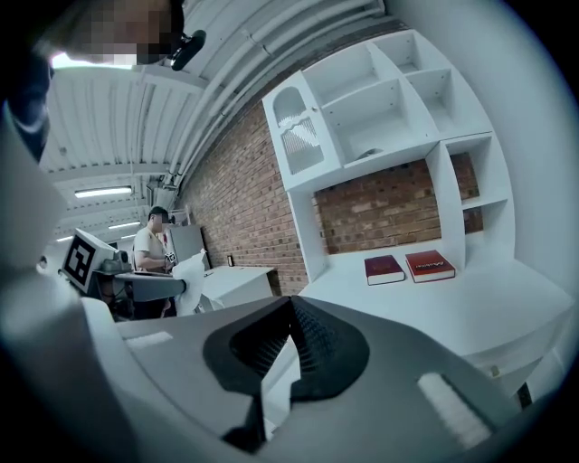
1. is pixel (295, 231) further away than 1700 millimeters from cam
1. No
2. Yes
1
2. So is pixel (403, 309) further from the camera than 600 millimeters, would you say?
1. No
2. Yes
1
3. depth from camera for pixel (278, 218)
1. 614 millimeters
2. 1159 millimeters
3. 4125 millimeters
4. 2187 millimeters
2
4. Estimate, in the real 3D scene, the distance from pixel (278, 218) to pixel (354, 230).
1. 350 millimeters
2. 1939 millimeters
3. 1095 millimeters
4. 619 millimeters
4
